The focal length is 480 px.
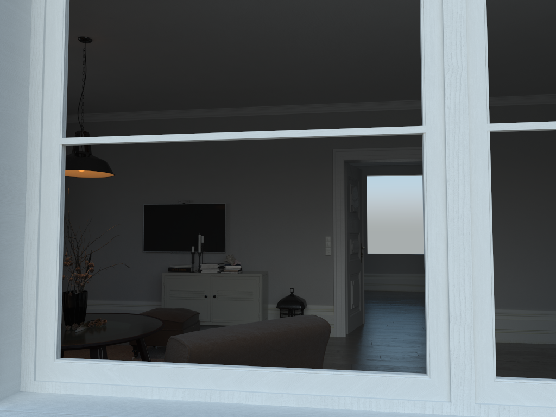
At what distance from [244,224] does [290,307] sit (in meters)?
1.24

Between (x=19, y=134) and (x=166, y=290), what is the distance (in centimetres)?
432

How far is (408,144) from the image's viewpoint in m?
5.62

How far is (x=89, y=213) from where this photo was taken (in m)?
6.19

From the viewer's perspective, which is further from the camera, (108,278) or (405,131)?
(108,278)

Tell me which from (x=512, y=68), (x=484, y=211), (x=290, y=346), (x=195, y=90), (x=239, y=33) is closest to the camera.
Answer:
(x=484, y=211)

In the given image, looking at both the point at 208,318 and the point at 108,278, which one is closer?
the point at 208,318

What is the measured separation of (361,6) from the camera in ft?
10.7

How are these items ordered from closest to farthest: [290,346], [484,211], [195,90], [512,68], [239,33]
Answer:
[484,211], [290,346], [239,33], [512,68], [195,90]

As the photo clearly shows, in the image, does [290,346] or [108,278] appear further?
[108,278]

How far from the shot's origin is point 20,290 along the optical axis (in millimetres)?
1309

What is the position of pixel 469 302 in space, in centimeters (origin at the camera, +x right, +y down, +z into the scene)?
(45, 23, 114)

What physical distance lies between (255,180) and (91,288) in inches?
98.9

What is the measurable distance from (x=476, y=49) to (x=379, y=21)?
8.30 ft

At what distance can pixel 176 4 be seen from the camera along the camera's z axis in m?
3.23

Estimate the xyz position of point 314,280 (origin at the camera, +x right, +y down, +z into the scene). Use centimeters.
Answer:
(43, 89, 570)

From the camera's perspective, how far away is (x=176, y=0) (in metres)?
3.19

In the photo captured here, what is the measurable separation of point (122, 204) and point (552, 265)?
16.8ft

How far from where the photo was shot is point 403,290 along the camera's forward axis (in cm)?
1000

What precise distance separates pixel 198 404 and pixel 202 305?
426cm

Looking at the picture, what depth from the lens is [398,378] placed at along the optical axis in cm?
116

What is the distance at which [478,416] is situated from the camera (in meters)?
1.12

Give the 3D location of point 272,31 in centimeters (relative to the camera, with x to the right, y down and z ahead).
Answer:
(-4, -132, 367)
